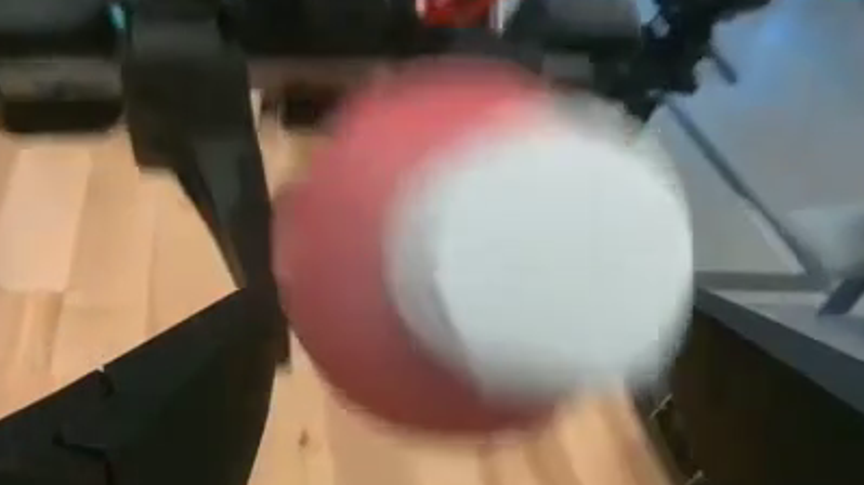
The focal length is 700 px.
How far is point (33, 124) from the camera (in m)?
0.190
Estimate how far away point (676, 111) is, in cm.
277.0
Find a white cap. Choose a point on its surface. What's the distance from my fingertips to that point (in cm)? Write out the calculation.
Where the fingertips would meet: at (485, 305), depth ≈ 11.0 cm
White cap: at (542, 256), depth ≈ 6.7 cm
Forward = object depth − fingertip depth = 6.7 − 11.0 = -4.3 cm
Right of the fingertips ≈ 0.1 cm
Down from the fingertips ≈ -1.2 cm
Straight-line distance = √(forward² + right² + down²) = √((-4.3)² + 0.1² + (-1.2)²) = 4.5 cm
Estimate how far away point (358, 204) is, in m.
0.086
